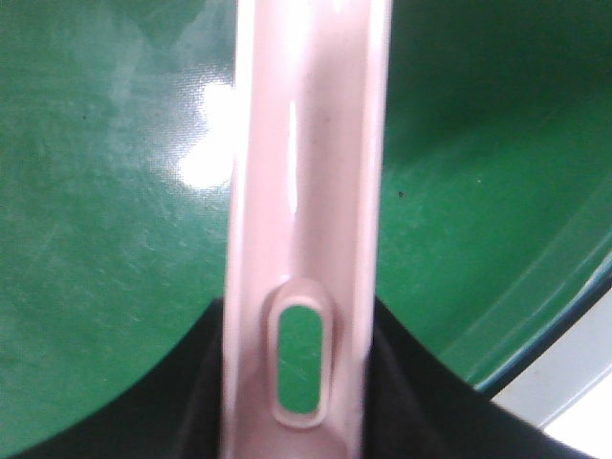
<question>From the camera, how far is the spot at (228, 105)?
a. 10.7cm
b. 5.8cm
c. 36.4cm
d. 19.8cm</question>
<answer>d</answer>
<question>how much deeper in the frame is the spot at (156, 321) than the handle at (306, 191)
a. 7.0cm
b. 13.9cm</question>
<answer>b</answer>
<question>The spot at (120, 177) vs the spot at (408, 334), which is nearer the lens?
a. the spot at (408, 334)
b. the spot at (120, 177)</question>
<answer>a</answer>
<question>How far from the camera would you say the spot at (155, 266) is?
a. 23.9cm
b. 50.5cm</question>
<answer>a</answer>
